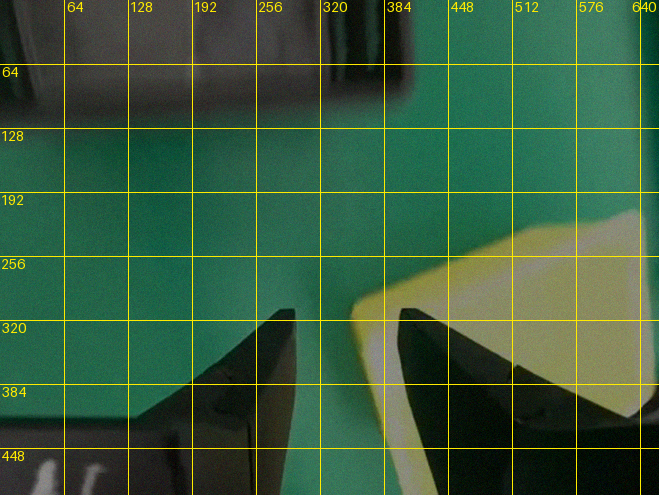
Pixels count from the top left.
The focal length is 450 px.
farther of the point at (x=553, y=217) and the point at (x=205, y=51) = the point at (x=553, y=217)
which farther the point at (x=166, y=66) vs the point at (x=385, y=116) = the point at (x=385, y=116)
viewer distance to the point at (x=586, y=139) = 29.0 cm
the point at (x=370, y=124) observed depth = 23.7 cm
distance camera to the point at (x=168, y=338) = 21.9 cm
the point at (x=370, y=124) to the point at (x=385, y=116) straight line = 1.0 cm
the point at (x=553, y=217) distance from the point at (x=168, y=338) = 24.6 cm
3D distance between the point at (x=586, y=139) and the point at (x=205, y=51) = 23.9 cm
